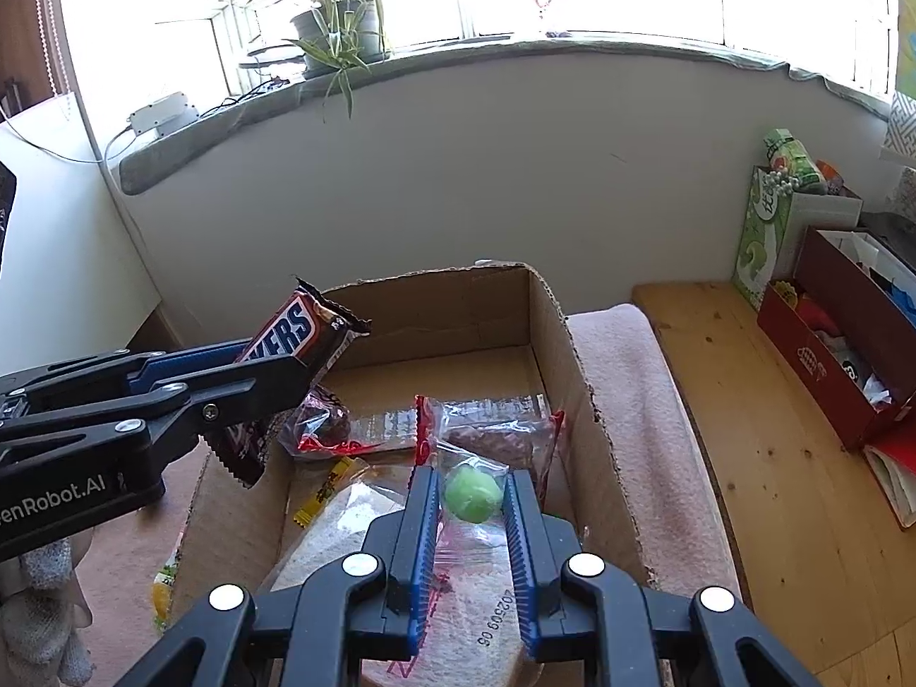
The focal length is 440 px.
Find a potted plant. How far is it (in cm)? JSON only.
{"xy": [340, 32], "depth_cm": 38.1}
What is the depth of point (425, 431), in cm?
21.3
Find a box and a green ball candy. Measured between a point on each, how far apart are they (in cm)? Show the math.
Box: at (775, 224), depth ~ 55.3 cm
Green ball candy: at (473, 498), depth ~ 11.2 cm
Gap across the image ~ 57.6 cm
Depth gap = 55.3 - 11.2 = 44.1 cm
Total distance = sqrt(gap across the image**2 + depth gap**2) = sqrt(57.6**2 + 44.1**2) = 72.5 cm
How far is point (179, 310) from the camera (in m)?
0.783
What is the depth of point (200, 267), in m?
0.715
